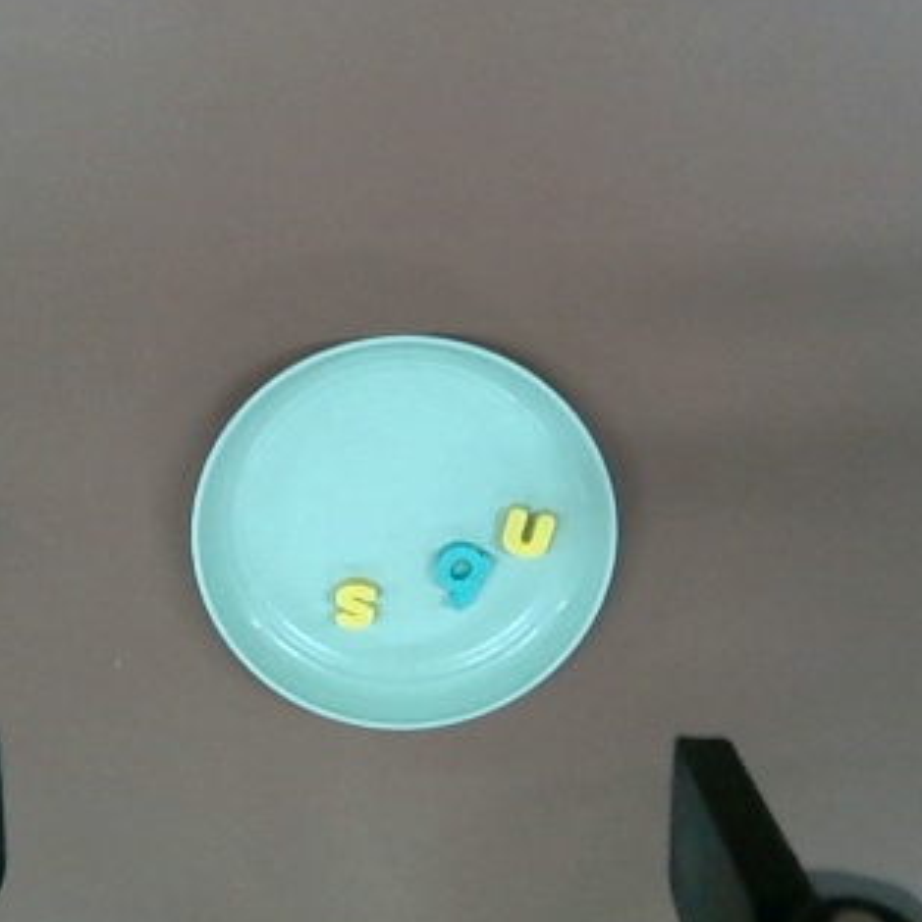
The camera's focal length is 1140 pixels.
if the fingers only open to 3.2 inches, is the pale mint-green plate at (328, 667) too wide for them?
Answer: Yes
Relative to where the pale mint-green plate at (328, 667) is in the frame, is the green plate at (328, 463) up or down?
Answer: up
